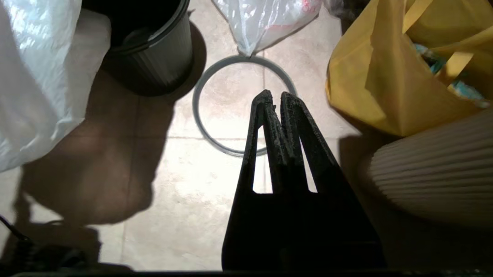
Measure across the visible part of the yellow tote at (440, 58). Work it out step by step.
Real size: about 28.6 cm
Opposite edges: (372, 125), (492, 9)
Size in pixels = sqrt((492 - 372)^2 + (125 - 9)^2) = 167 px
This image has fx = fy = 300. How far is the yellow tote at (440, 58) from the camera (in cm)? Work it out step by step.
Depth = focal length * real size / size in pixels = 300 * 28.6 / 167 = 51.4 cm
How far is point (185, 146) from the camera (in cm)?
67.3
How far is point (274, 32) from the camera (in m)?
0.733
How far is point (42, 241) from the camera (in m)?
0.599
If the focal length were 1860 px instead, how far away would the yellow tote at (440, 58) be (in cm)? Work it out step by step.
Depth = focal length * real size / size in pixels = 1860 * 28.6 / 167 = 318.5 cm
